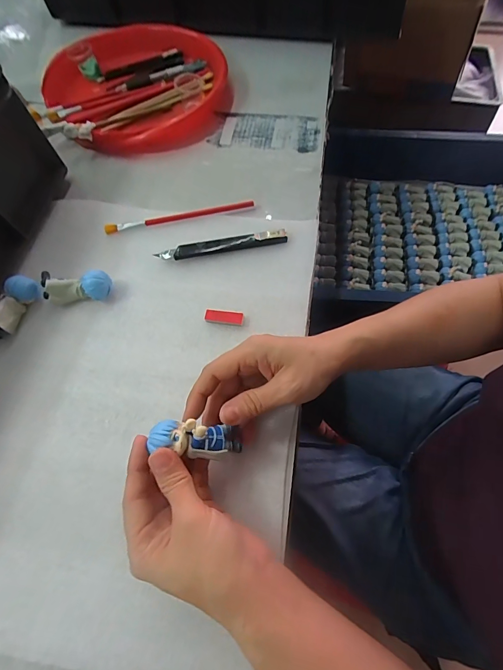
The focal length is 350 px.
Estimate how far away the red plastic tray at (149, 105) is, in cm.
49.7
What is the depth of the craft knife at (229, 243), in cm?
37.7
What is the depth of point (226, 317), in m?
0.341
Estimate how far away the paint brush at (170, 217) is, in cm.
40.1
